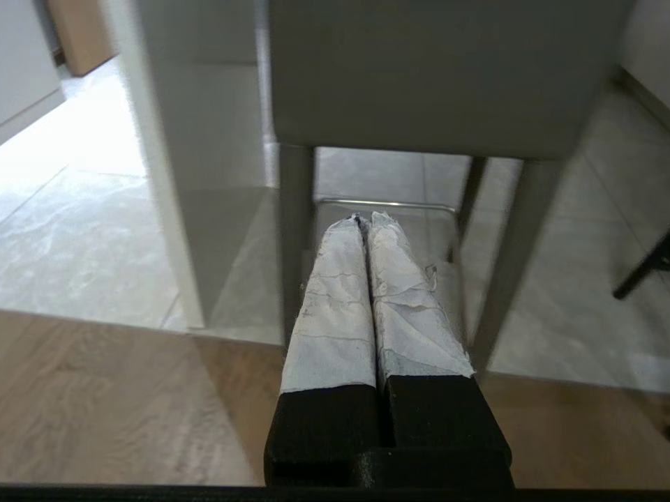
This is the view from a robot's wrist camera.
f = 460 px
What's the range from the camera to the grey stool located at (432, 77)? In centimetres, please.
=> ~48.8 centimetres
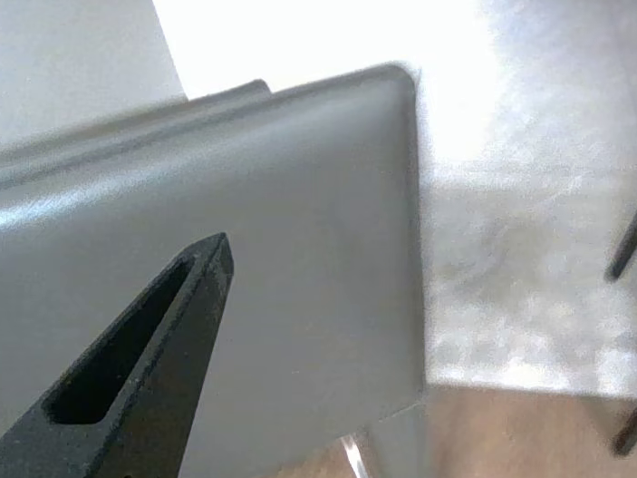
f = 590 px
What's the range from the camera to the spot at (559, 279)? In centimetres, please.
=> ~109.2 centimetres
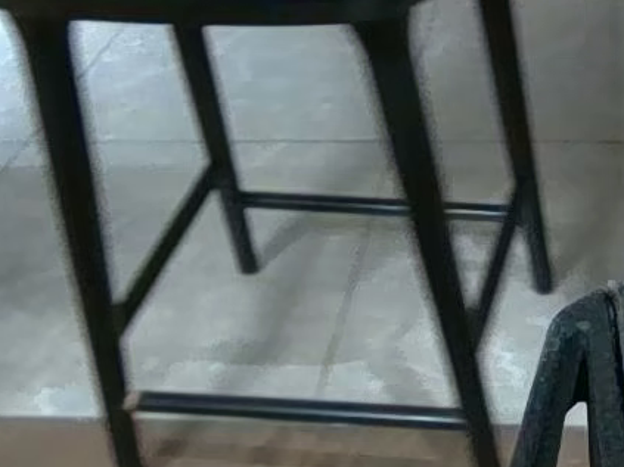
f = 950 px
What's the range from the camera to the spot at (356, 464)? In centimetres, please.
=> ~99.4 centimetres
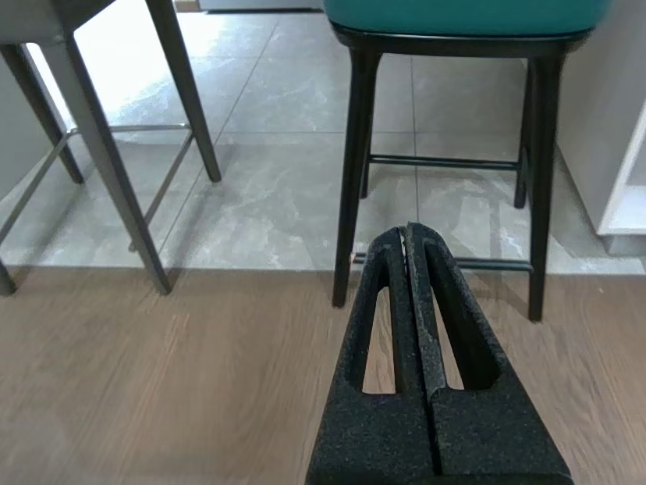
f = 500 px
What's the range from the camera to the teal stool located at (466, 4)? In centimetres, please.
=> ~58.5 centimetres
